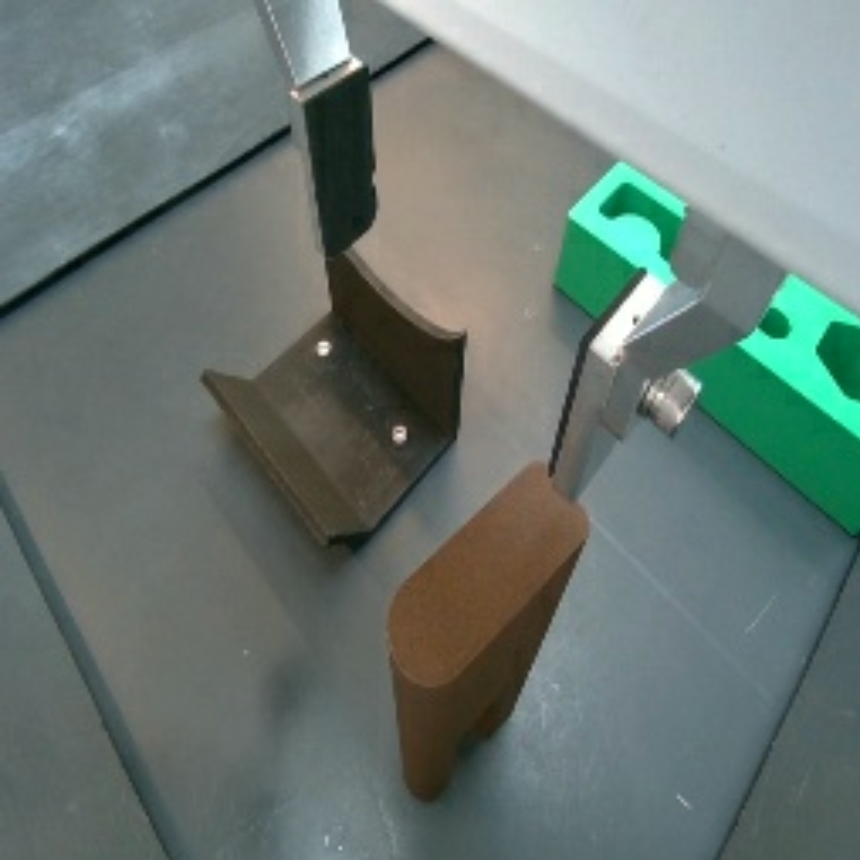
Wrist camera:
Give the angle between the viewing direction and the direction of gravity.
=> ~35°
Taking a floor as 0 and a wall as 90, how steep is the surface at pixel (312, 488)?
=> ~50°
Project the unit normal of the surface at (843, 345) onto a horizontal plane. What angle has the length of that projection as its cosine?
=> ~0°
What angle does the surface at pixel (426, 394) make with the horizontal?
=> ~88°
